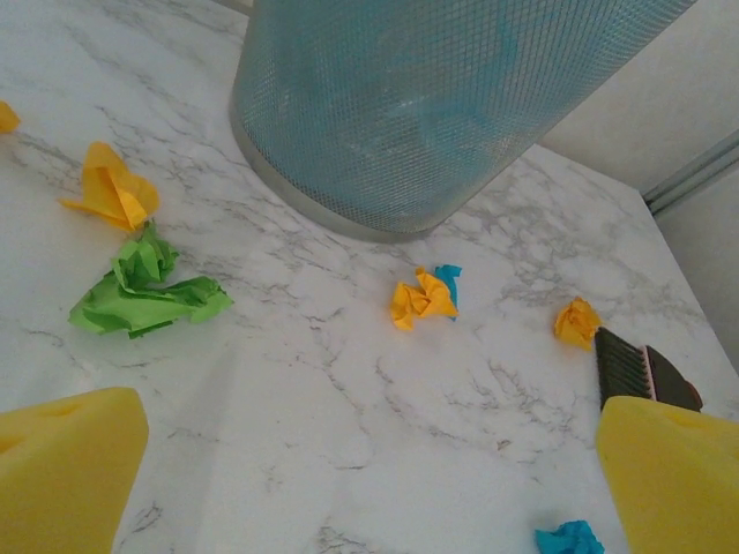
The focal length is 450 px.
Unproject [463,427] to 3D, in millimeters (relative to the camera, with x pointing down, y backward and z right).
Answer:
(103, -305, 65)

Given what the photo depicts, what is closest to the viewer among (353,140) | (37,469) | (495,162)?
(37,469)

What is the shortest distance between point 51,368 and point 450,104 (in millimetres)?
238

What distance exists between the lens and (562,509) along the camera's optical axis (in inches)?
12.25

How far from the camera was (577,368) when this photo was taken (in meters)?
0.399

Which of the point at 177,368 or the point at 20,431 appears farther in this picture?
the point at 177,368

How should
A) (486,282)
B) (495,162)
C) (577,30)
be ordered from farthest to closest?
(486,282) → (495,162) → (577,30)

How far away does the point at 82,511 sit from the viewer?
7.8 centimetres

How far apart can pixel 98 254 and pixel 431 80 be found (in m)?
0.202

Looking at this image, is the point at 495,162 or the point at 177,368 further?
the point at 495,162

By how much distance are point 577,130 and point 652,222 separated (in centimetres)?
18.9

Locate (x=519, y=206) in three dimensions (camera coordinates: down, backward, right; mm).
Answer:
(-76, -497, 166)

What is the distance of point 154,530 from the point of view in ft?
0.643

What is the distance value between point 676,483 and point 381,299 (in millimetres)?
260

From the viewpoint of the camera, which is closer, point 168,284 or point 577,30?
point 577,30

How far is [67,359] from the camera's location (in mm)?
213

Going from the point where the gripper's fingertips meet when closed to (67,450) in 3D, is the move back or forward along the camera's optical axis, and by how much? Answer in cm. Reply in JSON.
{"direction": "back", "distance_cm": 2.1}

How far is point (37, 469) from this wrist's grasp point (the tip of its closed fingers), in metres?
0.058

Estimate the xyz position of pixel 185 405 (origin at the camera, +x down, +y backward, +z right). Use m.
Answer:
(0.066, -0.228, -0.093)

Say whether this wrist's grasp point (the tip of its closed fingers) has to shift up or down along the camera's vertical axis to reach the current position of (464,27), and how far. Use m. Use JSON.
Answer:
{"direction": "up", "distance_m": 0.144}

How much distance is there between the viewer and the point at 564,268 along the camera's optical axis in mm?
477

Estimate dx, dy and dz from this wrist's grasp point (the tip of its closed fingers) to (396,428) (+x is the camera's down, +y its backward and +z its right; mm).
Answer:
(66, -185, 17)

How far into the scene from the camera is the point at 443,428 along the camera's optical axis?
0.974 feet

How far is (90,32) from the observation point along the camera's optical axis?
32.5cm

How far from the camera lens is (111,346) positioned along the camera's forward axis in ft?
0.738

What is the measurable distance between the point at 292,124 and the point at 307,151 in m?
0.019

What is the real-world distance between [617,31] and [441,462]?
25.4 cm
